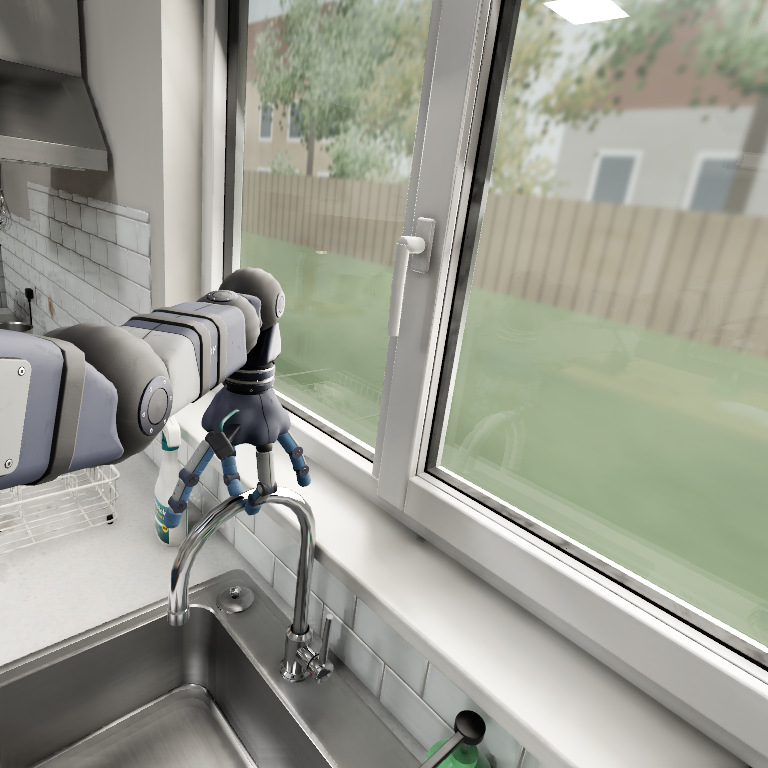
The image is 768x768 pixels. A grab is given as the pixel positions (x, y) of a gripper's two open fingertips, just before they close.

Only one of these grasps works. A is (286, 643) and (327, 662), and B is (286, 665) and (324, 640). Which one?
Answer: B

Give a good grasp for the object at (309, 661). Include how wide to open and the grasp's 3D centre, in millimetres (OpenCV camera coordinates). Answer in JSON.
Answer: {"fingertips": [[304, 605], [333, 638]], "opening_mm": 78, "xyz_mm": [-98, 354, 782]}

